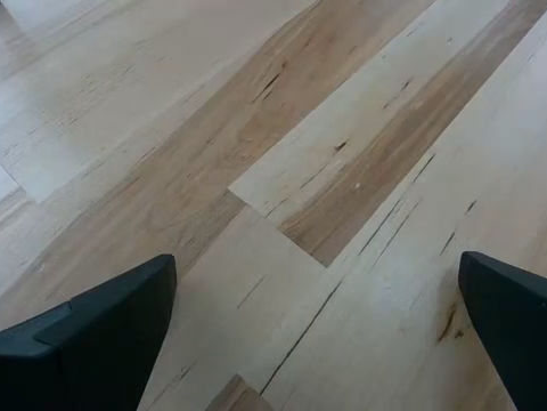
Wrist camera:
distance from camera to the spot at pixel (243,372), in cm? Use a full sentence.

The spot at pixel (243,372) lies at roughly 10.3 centimeters from the camera.

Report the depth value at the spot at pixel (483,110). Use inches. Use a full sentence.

The z-distance from the camera to the spot at pixel (483,110) is 5.8 inches.

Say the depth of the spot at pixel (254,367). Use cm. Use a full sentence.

In camera coordinates, the spot at pixel (254,367) has a depth of 10.4 centimeters.

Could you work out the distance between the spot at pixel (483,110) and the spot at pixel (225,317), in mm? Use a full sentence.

A string stretched from the spot at pixel (483,110) to the spot at pixel (225,317) would measure 128 millimeters.

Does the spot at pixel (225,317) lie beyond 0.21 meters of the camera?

nope

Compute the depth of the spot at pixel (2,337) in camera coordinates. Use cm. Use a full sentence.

The spot at pixel (2,337) lies at roughly 6.3 centimeters from the camera.

